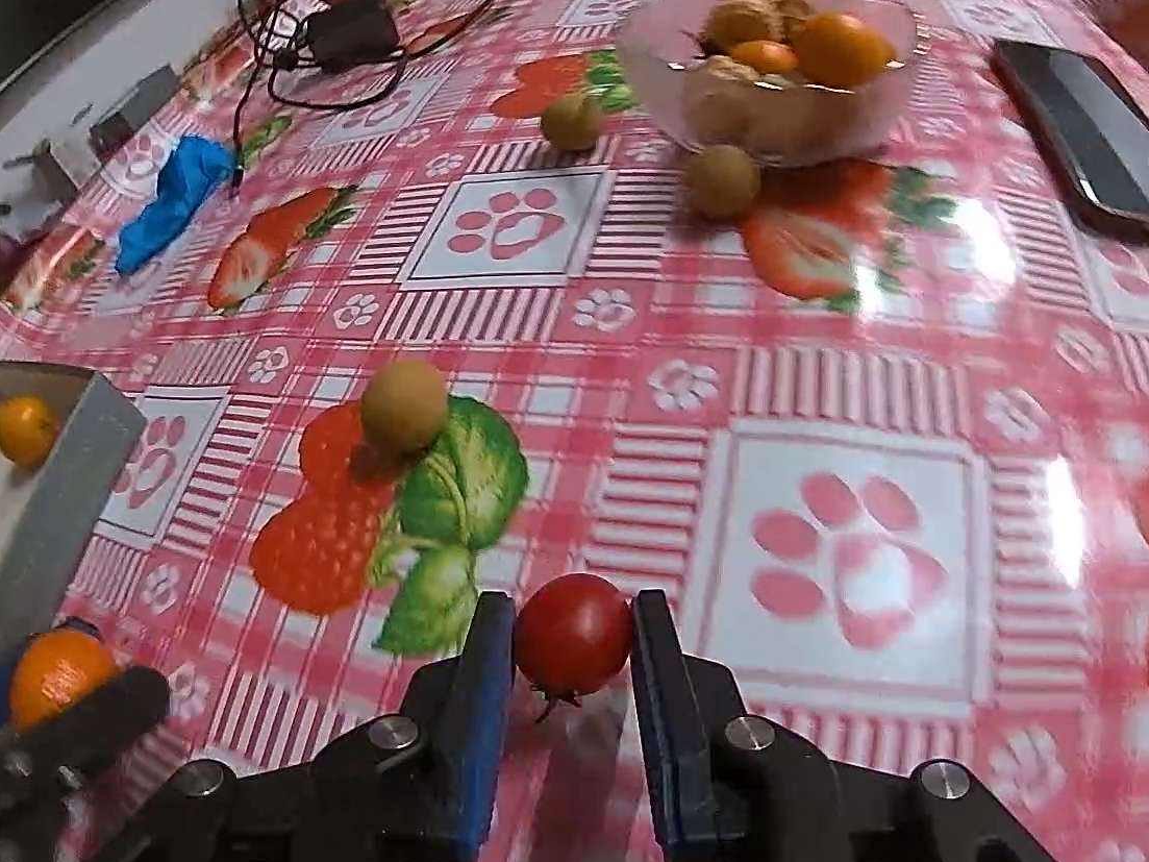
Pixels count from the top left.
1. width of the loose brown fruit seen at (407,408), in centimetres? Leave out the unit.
2.6
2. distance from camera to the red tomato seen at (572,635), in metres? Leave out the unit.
0.110
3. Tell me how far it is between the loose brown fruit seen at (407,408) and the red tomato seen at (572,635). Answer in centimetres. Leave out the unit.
8.9
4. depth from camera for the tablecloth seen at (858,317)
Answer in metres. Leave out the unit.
0.175
